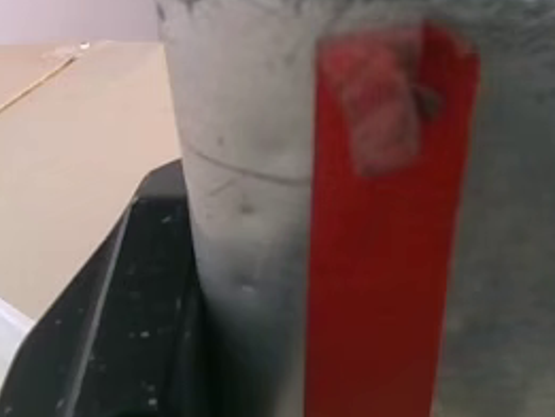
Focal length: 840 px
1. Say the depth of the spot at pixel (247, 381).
7.0 centimetres.
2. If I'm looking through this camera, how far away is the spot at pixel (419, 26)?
5.2 centimetres.
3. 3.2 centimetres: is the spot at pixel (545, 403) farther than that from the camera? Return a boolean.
True
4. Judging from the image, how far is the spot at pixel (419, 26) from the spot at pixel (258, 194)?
1.6 centimetres.
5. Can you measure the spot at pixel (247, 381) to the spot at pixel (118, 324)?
1.2 centimetres.
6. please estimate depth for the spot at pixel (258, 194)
6.0 centimetres.
